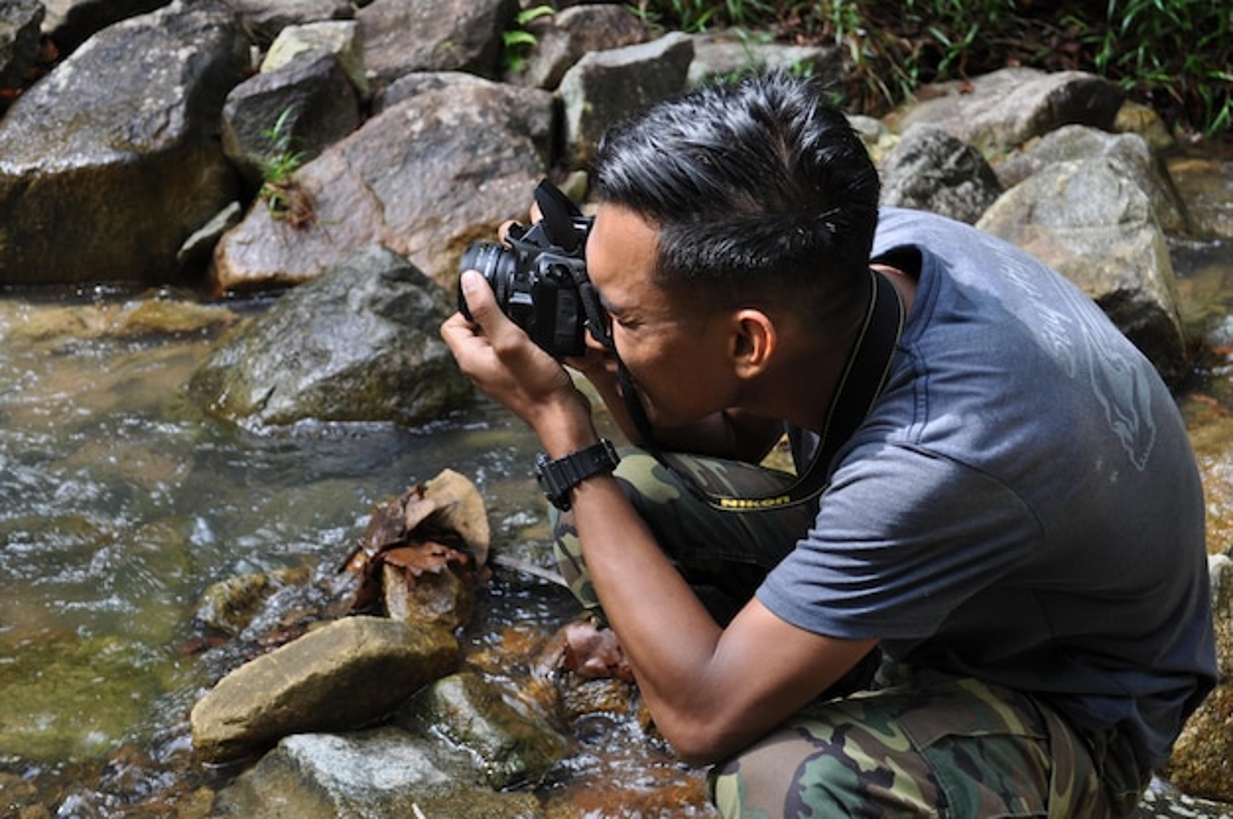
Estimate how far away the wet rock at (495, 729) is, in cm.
279.7
